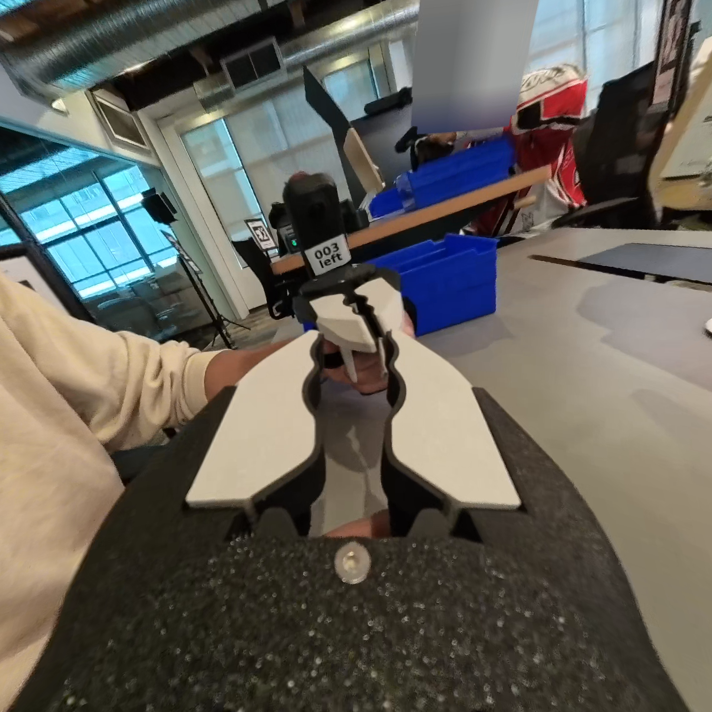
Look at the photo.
Estimate depth: the point at (30,371). Tell me briefly.
=> Roughly 0.32 m.
Estimate depth: the point at (607,197). Tell me briefly.
=> Roughly 1.21 m.
Estimate depth: the point at (20,415). Tell me briefly.
=> Roughly 0.30 m.
Estimate depth: the point at (158,181). Tell me briefly.
=> Roughly 4.24 m.
Estimate depth: the point at (256,178). Tell me briefly.
=> Roughly 4.59 m.
Estimate depth: the point at (149,158). Tell me briefly.
=> Roughly 3.95 m.
Please determine how far apart the point at (158,181) and the point at (485,314) are. Tell me briefly.
=> Around 5.40 m, point to point.
What's the distance to the point at (485,314) from the camera position? Tell me briefly.
=> It's about 0.45 m away.
